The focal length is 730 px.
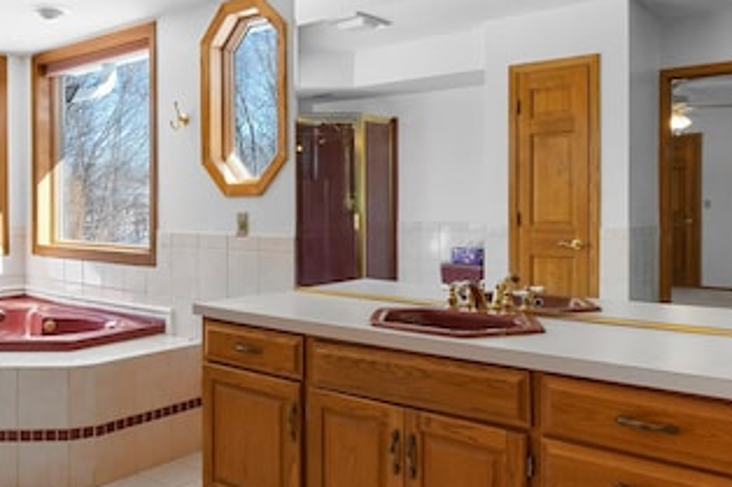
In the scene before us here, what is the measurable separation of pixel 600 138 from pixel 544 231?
32 cm

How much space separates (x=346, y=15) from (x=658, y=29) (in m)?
1.14

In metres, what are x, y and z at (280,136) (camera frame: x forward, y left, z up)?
(3.07, 0.37, 0.46)

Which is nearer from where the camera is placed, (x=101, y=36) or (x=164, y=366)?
(x=164, y=366)

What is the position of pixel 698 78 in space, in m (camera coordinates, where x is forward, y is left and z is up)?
(2.07, -0.88, 0.45)

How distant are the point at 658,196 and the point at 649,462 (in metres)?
0.77

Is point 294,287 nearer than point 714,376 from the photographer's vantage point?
No

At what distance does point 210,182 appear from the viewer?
337cm

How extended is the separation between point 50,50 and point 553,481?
3685 mm

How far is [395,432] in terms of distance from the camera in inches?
80.8

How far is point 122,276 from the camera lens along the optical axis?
3.81m

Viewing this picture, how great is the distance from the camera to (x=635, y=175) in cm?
216

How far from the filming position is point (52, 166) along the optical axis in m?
4.25

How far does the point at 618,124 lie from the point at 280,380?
1263 millimetres

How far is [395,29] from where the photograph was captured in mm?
2623

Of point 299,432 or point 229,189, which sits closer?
point 299,432

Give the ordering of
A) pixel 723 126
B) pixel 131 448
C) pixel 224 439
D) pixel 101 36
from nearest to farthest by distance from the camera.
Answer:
pixel 723 126
pixel 224 439
pixel 131 448
pixel 101 36

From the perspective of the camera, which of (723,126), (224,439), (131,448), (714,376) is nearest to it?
(714,376)

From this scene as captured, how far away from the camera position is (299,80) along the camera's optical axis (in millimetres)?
2961

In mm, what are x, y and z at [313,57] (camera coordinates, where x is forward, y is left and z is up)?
(2900, 219, 751)

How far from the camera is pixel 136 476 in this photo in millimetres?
2938

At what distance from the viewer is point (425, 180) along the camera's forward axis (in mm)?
2520

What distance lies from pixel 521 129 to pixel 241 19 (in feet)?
4.88
